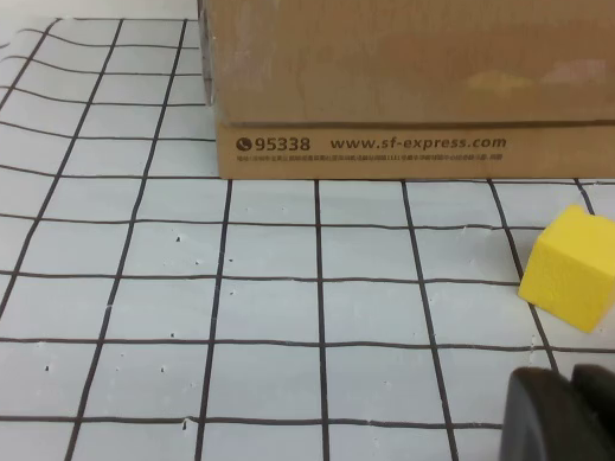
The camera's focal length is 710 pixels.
Input: The yellow cube at (x=583, y=268) to the point at (x=6, y=189), how far? Give it in inches.
Output: Straight line: 12.1 in.
Input: Please tell me the depth of the yellow cube at (x=583, y=268) as seen from the camera. Give it in inches.
Output: I'd say 13.0 in.
Input: Say which is more distant from the camera: the point at (x=321, y=385) or the point at (x=476, y=250).
Output: Probably the point at (x=476, y=250).
